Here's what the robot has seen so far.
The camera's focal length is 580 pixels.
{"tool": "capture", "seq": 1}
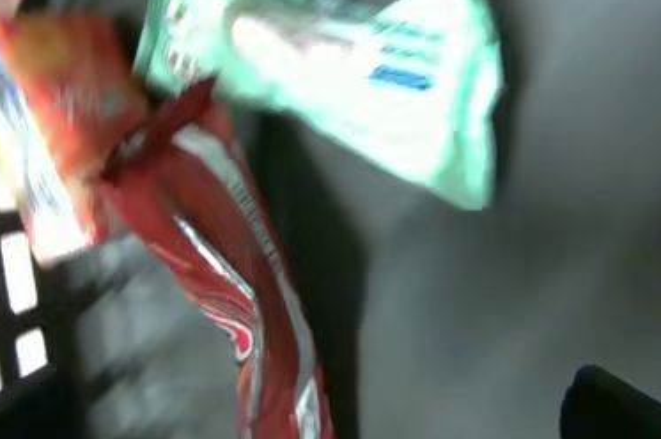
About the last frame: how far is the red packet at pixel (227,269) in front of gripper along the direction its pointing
2.7 in.
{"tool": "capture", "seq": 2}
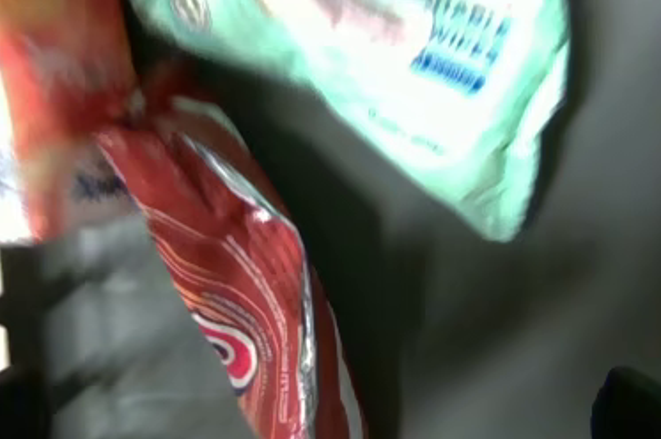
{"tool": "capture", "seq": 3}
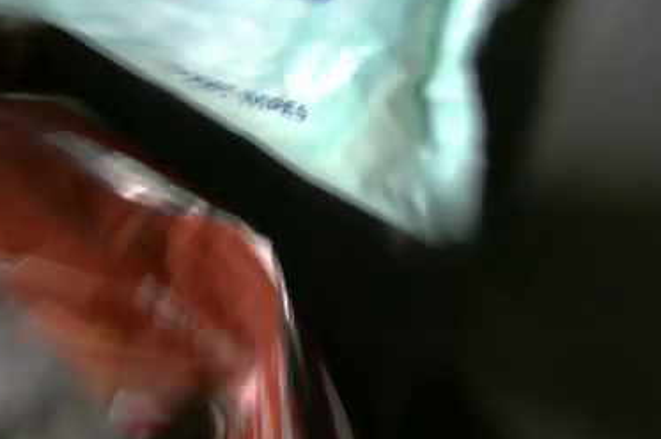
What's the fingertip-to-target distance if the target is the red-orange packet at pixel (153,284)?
1.4 in.
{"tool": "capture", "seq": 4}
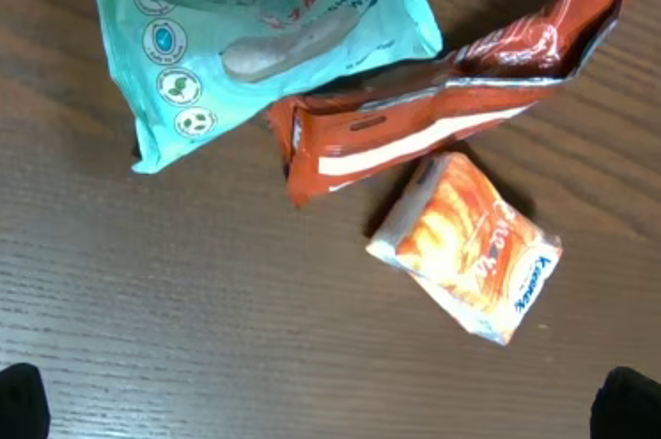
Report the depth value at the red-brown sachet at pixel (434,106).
8.6 in.
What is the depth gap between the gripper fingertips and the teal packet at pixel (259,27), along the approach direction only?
4.8 in.
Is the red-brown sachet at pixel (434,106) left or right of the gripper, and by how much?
1.8 in right.
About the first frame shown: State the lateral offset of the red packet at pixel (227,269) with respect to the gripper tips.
1.0 in left.
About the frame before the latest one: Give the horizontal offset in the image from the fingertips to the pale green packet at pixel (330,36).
0.1 in right.
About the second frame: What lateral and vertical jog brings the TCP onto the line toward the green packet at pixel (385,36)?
0.7 in right and 1.8 in up.
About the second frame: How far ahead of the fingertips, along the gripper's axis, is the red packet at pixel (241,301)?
2.3 in.
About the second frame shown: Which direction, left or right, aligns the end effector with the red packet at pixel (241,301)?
Left.
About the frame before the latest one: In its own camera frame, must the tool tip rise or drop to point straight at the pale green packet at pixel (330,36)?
Up.
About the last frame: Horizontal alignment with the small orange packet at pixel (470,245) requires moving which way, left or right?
Right.
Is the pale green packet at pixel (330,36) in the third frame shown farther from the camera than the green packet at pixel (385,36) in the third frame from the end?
No.
